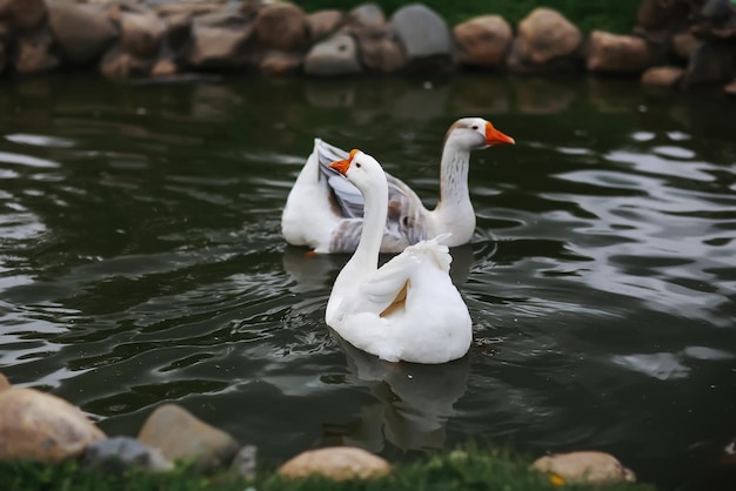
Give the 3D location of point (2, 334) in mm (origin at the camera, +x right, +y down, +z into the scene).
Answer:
(-1980, 482, 6078)

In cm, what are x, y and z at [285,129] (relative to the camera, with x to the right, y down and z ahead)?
(-81, -113, 1096)

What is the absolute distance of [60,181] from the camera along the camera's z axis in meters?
8.99

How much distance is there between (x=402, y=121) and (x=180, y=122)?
7.34 feet

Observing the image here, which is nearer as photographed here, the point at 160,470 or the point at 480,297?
the point at 160,470

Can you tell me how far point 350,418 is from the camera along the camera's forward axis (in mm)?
5199

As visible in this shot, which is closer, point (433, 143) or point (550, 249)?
point (550, 249)

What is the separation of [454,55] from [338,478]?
33.9ft

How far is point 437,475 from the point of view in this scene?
4090mm

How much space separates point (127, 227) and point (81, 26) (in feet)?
20.1

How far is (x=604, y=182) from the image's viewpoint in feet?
30.5

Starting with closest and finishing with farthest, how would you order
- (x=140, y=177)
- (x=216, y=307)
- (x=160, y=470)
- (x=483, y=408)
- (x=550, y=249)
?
(x=160, y=470) < (x=483, y=408) < (x=216, y=307) < (x=550, y=249) < (x=140, y=177)

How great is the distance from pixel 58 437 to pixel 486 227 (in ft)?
15.4

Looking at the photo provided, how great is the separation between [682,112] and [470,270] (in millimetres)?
5499

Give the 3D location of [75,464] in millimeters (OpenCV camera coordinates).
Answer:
(-1079, 810, 4137)

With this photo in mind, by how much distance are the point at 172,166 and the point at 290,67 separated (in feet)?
14.1

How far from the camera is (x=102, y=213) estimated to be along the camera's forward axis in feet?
27.0

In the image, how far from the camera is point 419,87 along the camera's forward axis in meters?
13.2

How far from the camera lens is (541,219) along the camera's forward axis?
8367 millimetres

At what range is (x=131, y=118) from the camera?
445 inches

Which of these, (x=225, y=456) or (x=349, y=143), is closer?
(x=225, y=456)

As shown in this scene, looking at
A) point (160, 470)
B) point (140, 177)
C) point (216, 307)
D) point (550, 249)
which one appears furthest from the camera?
point (140, 177)

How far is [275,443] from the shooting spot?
4922 mm
